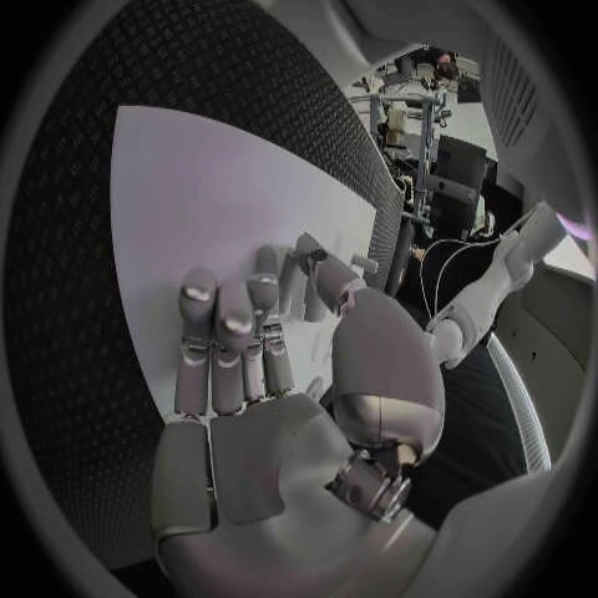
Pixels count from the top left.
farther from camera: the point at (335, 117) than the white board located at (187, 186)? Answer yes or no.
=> yes
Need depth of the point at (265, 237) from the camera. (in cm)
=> 14 centimeters
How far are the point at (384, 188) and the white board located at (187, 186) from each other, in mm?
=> 405 millimeters
